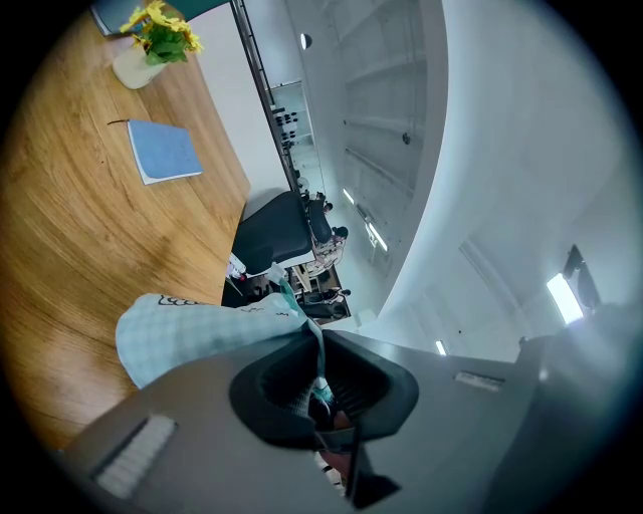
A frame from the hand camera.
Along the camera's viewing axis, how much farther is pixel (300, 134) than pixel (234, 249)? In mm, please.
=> About 3672 millimeters
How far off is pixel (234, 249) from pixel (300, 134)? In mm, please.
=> About 5650 millimeters
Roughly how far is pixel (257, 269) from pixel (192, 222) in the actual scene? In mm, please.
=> About 798 millimeters
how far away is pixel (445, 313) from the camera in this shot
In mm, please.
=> About 2647 millimeters
